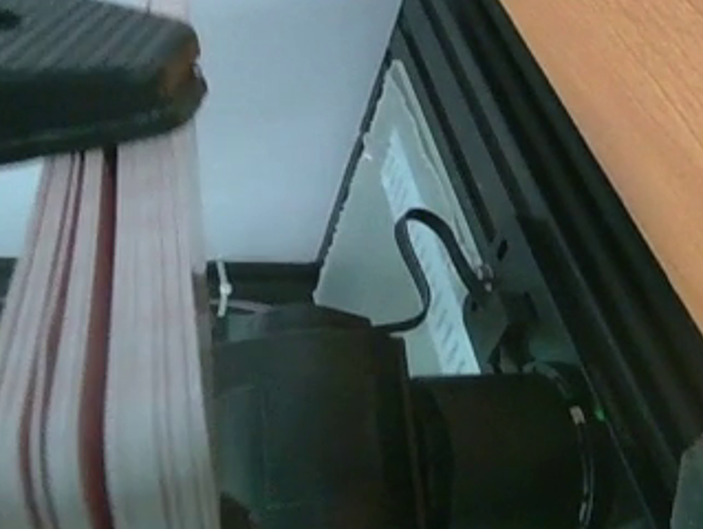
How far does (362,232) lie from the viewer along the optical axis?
592 millimetres

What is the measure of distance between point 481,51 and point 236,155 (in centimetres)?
22.2

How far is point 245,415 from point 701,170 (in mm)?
159

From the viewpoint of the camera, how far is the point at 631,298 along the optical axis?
30.9cm

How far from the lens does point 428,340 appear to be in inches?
18.35

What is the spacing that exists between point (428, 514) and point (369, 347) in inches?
2.24

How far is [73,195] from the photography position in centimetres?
6.7

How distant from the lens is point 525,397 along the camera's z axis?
311mm

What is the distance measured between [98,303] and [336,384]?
0.215 metres

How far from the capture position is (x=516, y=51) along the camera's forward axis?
408 millimetres

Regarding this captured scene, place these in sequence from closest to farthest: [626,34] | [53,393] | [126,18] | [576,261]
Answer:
[53,393] < [126,18] < [626,34] < [576,261]

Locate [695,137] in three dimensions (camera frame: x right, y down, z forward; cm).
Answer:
(10.9, -4.0, 26.7)

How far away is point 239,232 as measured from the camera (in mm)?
657

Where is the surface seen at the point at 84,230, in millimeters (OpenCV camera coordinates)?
(-19, -3, 63)

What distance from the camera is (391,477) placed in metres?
0.270

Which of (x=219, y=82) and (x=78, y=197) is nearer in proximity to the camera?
(x=78, y=197)

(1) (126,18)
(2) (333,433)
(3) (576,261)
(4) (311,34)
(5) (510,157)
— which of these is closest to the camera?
(1) (126,18)

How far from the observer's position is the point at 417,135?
1.617ft

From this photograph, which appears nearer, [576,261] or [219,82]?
[576,261]

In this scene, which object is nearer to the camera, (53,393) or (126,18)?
(53,393)

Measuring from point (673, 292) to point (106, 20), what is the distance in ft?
0.819

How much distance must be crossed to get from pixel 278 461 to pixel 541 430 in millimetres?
98

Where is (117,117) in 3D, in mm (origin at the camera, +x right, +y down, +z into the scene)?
(-19, -12, 70)
